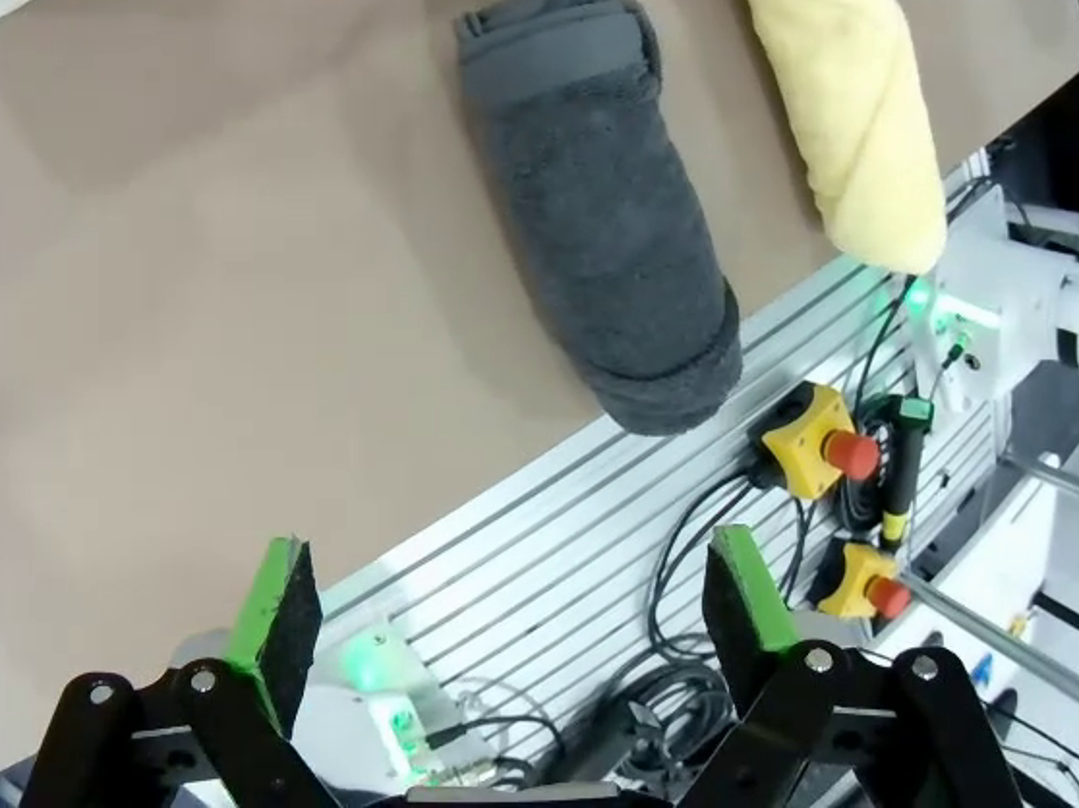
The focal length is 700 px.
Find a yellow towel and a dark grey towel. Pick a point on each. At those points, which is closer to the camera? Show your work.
Yellow towel: at (830, 20), depth ≈ 29.7 cm
Dark grey towel: at (559, 58), depth ≈ 24.0 cm
Comparison: 24.0 < 29.7
Closer to the camera: dark grey towel
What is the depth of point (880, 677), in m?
0.092
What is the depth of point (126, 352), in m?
0.274
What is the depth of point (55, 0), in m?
0.226
